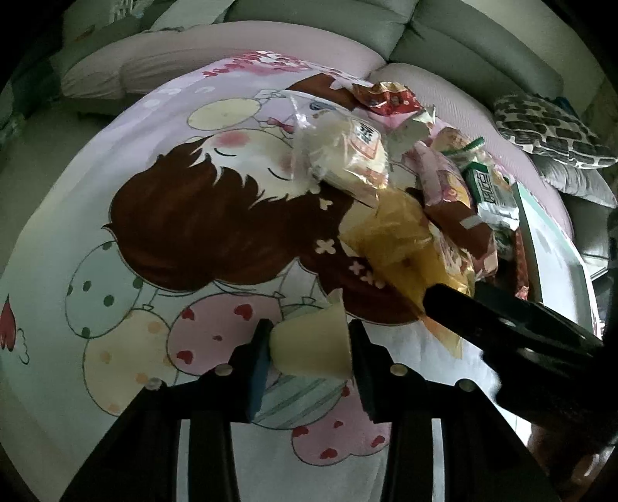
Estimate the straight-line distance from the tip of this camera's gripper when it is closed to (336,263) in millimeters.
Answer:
45

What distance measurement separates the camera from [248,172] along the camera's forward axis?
0.522 ft

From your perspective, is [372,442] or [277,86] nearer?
[372,442]

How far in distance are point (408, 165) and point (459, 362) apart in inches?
7.50

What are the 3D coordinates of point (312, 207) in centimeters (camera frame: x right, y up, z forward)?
(0.3, 4.1, 16.4)

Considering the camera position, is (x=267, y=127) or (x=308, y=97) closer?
(x=267, y=127)

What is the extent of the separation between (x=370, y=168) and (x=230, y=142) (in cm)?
11.2

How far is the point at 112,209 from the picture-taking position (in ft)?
0.401

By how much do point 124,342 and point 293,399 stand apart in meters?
0.097

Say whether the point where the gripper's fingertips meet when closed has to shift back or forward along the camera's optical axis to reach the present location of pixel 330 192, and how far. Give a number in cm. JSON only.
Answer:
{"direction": "forward", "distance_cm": 4.4}

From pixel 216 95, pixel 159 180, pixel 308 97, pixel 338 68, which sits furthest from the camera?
pixel 338 68

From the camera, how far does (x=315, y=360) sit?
9.5 cm

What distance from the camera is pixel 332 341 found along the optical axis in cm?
9.7

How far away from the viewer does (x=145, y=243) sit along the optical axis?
12.0cm

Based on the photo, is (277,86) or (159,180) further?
(277,86)

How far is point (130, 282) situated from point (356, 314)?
135mm

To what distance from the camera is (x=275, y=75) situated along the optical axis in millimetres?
233

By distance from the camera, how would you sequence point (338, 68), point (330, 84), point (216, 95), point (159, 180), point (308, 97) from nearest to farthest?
point (159, 180)
point (216, 95)
point (308, 97)
point (330, 84)
point (338, 68)

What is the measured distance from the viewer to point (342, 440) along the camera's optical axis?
0.340ft

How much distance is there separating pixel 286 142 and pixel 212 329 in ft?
0.505

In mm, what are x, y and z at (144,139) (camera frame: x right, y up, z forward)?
(-147, 114, 153)

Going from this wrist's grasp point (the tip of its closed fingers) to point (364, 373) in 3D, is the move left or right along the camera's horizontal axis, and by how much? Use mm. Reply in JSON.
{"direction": "right", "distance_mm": 22}

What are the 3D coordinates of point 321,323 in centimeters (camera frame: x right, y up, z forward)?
(0.6, -2.6, 10.4)

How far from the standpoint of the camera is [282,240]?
146 mm

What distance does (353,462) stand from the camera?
0.322 feet

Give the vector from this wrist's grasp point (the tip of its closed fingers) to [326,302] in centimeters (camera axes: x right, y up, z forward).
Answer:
(1.1, 1.3, 0.6)

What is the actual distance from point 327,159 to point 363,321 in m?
0.104
